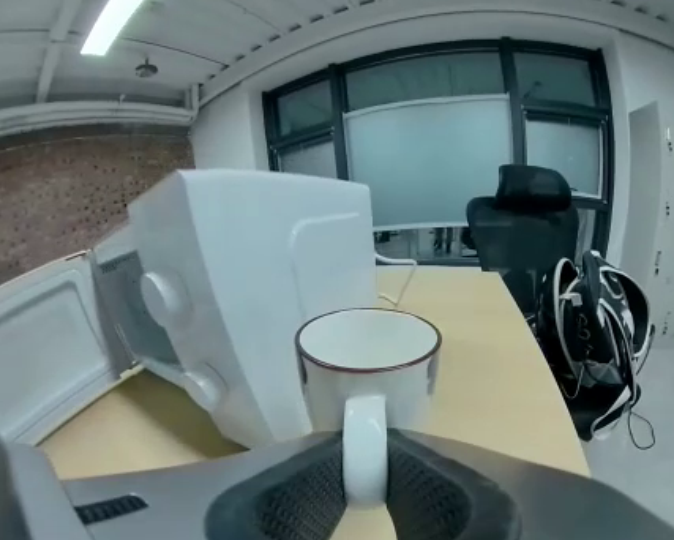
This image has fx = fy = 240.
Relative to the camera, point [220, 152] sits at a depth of 112.6 in.
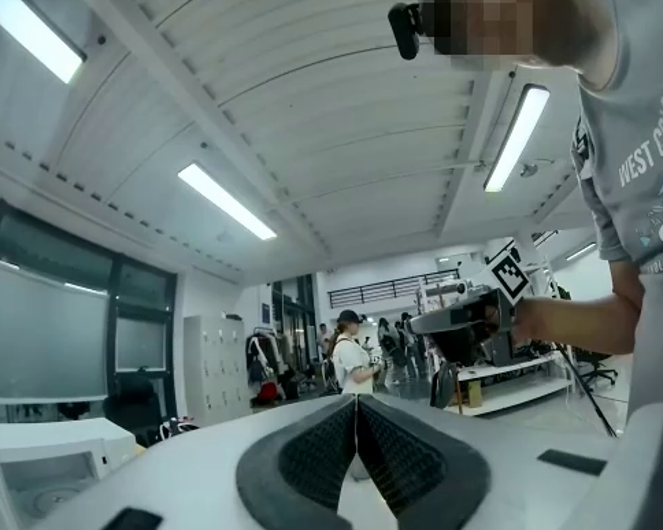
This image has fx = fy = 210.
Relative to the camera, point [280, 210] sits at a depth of 89.2 in.
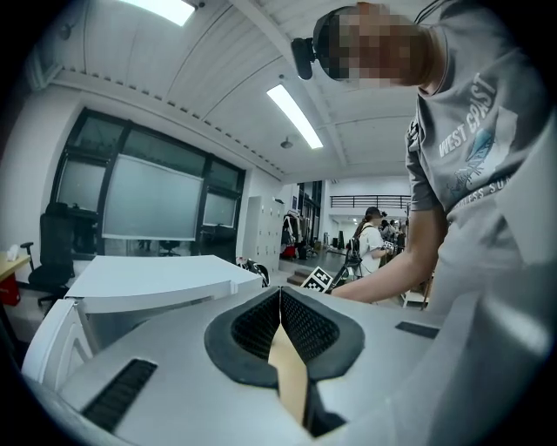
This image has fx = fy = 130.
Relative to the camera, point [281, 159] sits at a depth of 124.4 in.
